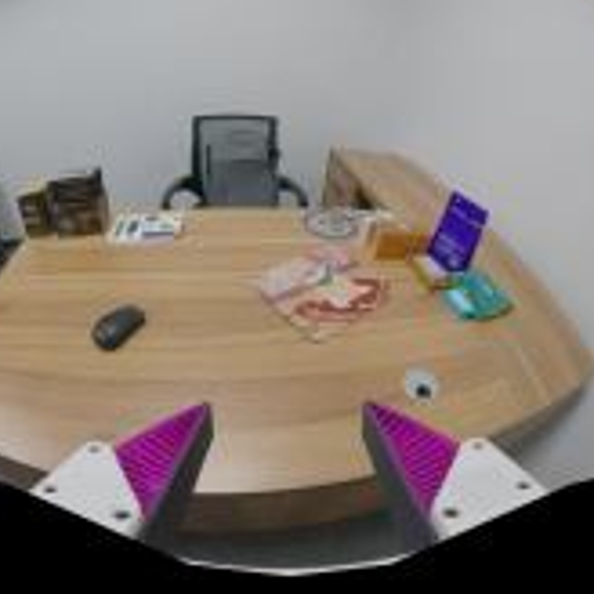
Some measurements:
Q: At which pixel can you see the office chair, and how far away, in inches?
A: (233, 161), 51.5 inches
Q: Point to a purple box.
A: (454, 233)
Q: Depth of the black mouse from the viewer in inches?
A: 18.5 inches.
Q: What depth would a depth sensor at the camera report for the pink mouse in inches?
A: I can't see the pink mouse here.
